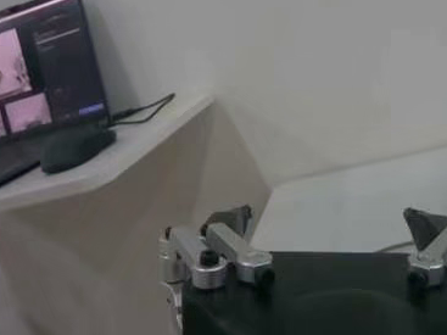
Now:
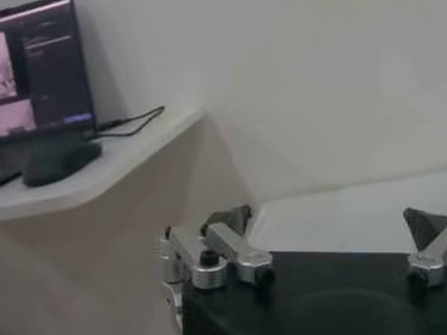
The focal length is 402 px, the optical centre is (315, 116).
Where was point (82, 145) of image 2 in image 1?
[96, 133]
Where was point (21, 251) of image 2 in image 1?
[45, 242]
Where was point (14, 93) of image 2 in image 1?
[28, 87]
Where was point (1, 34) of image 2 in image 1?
[13, 31]
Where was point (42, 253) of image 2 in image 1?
[64, 244]
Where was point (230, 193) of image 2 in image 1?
[243, 174]
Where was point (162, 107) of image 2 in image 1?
[173, 95]
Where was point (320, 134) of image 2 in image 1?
[330, 114]
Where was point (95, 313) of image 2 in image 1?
[119, 300]
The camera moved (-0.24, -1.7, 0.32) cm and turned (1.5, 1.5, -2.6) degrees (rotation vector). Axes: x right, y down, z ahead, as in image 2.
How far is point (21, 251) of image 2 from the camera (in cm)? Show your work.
In image 1: (45, 242)
Lens distortion: small
Corrected for the turn = (45, 242) rotated by (-1.5, -1.5, 2.6) degrees = (21, 243)
Shift in y = 243 - 251 = -8 px, too small to triangulate
Estimated depth ≈ 89.0 cm
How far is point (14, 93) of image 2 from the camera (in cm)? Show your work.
In image 1: (28, 87)
Lens distortion: small
Corrected for the turn = (28, 87) rotated by (-1.5, -1.5, 2.6) degrees = (14, 84)
Shift in y = 84 - 93 = -9 px, too small to triangulate
Estimated depth ≈ 73.5 cm
